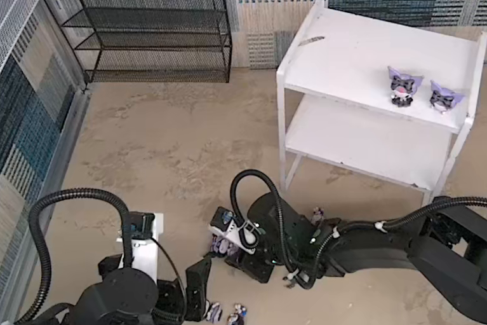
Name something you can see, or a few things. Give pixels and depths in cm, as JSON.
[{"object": "purple hood Kuromi figure", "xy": [441, 99], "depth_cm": 68.0}, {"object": "black wire mesh shelf", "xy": [134, 18], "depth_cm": 114.0}]
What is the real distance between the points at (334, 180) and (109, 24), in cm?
65.7
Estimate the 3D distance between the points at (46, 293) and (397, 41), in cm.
62.0
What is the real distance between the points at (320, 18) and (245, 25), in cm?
36.5
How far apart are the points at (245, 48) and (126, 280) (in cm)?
81.0
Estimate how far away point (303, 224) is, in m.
0.759
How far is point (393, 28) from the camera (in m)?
0.829
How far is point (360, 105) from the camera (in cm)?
72.7
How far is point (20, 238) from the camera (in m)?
0.995
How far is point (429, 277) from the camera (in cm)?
54.2
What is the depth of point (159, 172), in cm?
105.3
